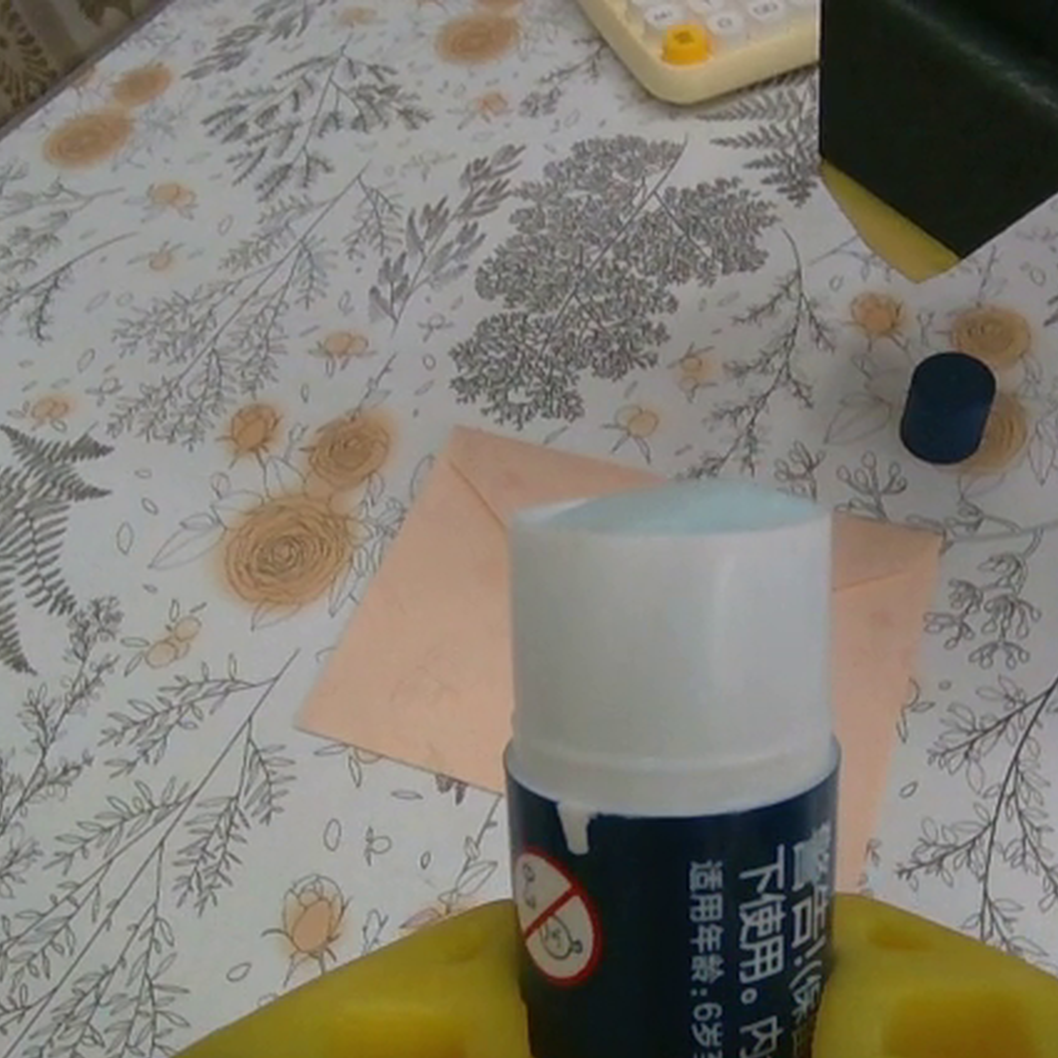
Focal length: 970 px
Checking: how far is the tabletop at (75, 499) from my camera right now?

32.7cm

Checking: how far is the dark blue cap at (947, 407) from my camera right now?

28.6cm

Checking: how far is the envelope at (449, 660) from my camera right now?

28.2cm

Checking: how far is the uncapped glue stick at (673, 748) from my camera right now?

6.3cm

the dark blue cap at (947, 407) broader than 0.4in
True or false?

true

